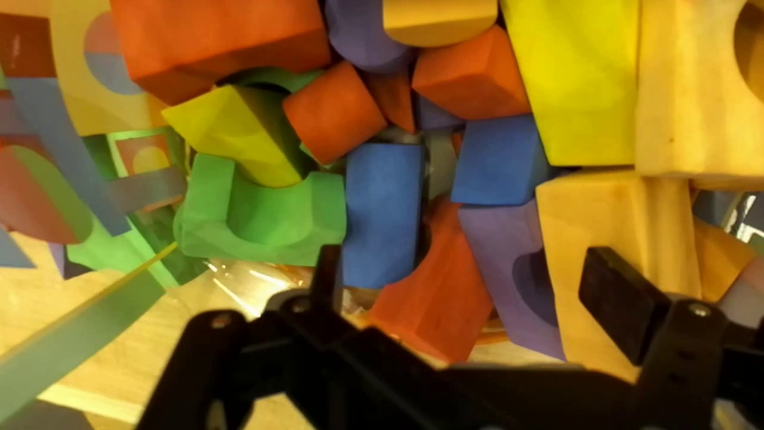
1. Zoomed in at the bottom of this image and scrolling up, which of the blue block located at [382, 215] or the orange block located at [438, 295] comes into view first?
the orange block
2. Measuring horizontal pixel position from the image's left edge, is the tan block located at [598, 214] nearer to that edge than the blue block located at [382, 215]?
no
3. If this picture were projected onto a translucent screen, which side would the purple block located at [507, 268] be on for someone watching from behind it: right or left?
left
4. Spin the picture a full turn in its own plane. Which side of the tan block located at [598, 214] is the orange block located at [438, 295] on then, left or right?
left
